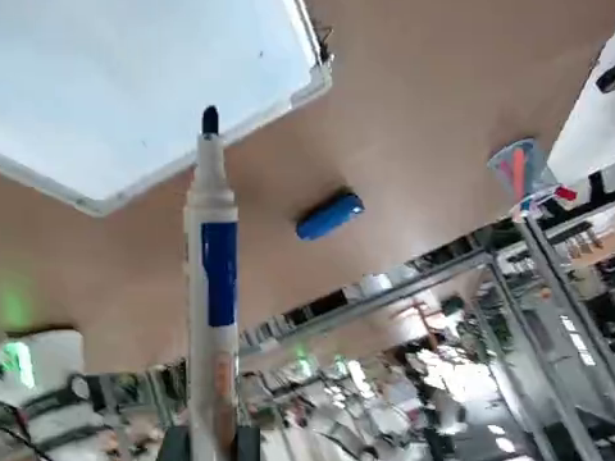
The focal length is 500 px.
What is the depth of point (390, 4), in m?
0.432
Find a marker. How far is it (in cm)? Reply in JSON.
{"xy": [210, 348], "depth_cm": 13.2}
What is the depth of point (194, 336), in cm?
13.4
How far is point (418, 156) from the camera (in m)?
0.759
